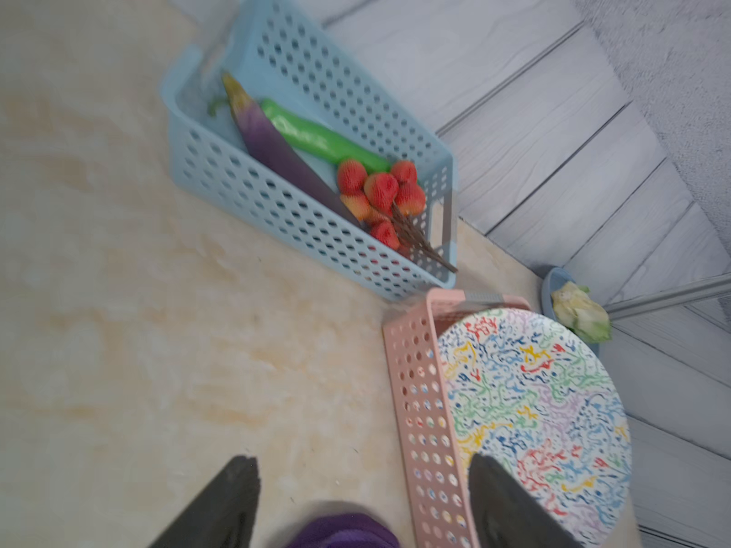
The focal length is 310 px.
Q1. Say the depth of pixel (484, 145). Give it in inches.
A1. 17.9 in

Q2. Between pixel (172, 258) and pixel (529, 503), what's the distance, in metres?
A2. 0.269 m

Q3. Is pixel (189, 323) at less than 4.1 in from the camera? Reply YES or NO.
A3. NO

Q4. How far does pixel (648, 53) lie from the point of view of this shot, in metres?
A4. 0.405 m

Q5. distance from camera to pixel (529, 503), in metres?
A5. 0.069 m

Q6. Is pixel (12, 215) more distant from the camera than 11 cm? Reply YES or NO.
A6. YES

